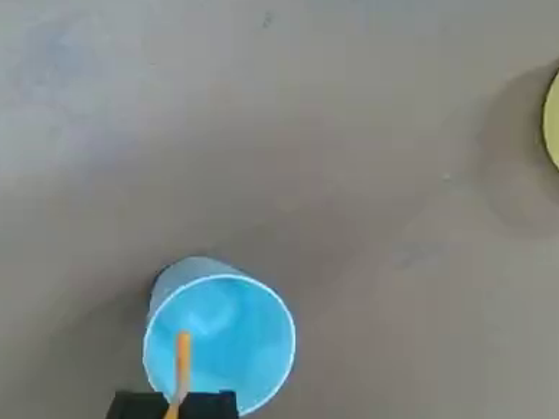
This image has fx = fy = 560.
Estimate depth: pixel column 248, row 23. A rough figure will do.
33 centimeters
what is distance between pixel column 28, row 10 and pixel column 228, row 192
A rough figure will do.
15 centimeters
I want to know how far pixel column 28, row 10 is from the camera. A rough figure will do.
30 centimeters
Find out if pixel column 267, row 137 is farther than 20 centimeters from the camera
yes
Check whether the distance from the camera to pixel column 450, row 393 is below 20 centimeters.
no
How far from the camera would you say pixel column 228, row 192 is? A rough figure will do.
34 centimeters
